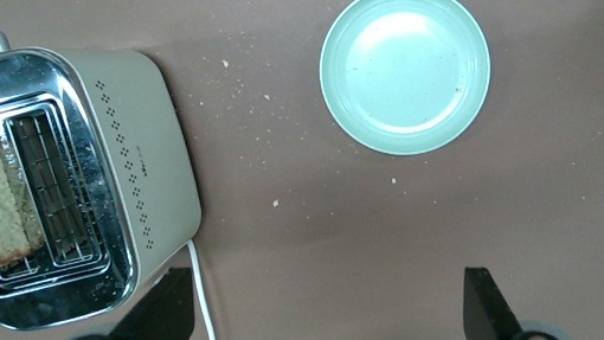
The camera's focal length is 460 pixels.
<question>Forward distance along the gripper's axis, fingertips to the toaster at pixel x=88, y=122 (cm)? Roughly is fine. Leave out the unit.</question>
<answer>23</answer>
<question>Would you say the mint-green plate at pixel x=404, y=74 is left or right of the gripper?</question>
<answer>right</answer>
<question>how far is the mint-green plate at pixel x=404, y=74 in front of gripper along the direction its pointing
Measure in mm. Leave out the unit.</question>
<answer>397</answer>
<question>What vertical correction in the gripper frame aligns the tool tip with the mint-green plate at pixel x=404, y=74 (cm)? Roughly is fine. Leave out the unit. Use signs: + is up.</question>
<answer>6</answer>
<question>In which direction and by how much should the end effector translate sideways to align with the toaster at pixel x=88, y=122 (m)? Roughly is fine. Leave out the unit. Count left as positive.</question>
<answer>0.22</answer>
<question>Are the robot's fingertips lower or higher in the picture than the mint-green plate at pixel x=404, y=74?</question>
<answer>lower</answer>
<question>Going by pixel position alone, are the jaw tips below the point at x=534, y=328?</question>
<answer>no</answer>
